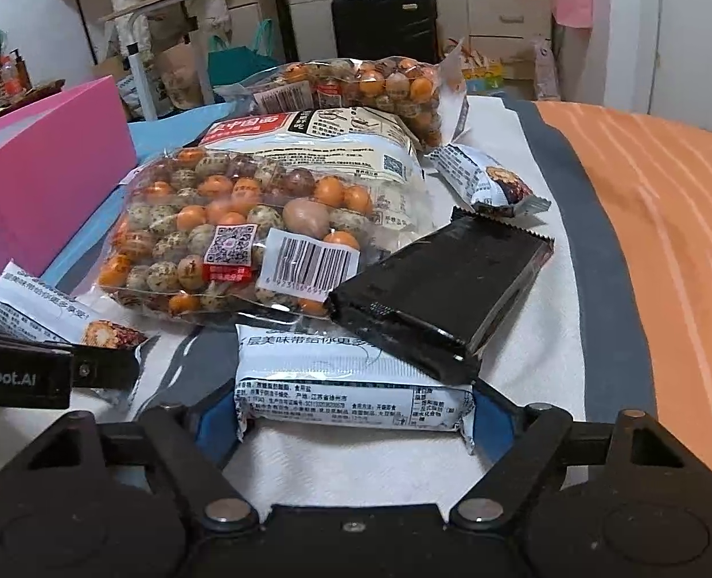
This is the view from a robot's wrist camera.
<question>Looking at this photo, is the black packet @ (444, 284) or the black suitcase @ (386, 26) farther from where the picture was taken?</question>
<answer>The black suitcase is farther.</answer>
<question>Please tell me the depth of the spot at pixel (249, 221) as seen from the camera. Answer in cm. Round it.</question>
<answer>Maybe 19 cm.</answer>
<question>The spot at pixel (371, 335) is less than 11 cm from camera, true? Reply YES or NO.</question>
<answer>NO</answer>
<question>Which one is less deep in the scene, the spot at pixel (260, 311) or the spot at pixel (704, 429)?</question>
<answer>The spot at pixel (704, 429) sits closer.</answer>
